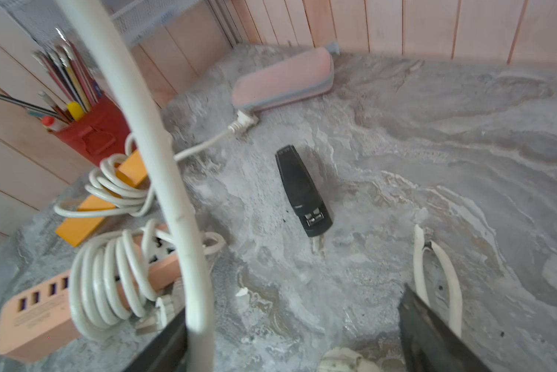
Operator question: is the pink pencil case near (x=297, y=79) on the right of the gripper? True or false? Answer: false
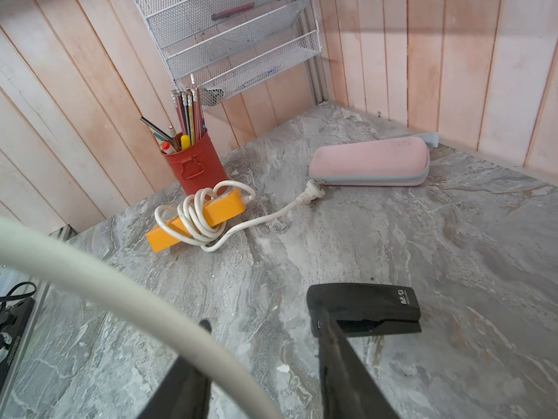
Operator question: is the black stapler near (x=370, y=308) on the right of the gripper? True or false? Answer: true
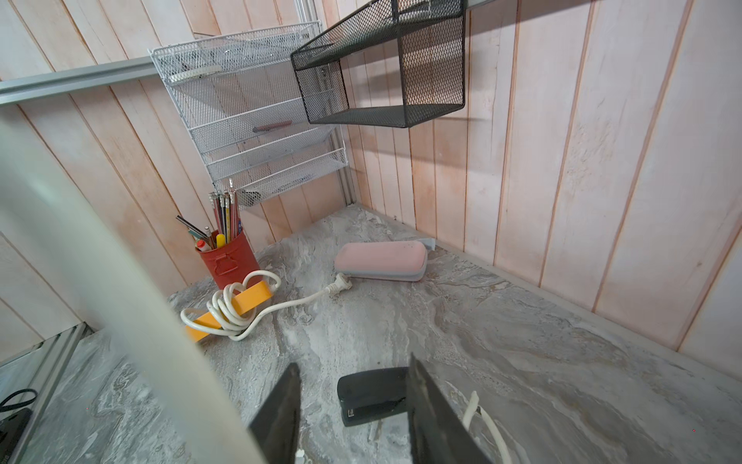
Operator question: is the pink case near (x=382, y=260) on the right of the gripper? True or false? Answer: true
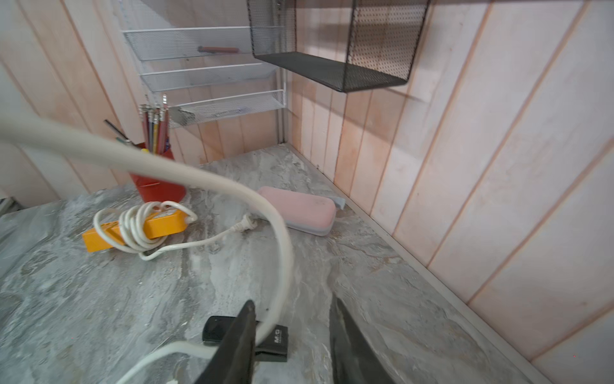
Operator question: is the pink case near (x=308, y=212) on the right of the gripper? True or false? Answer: true
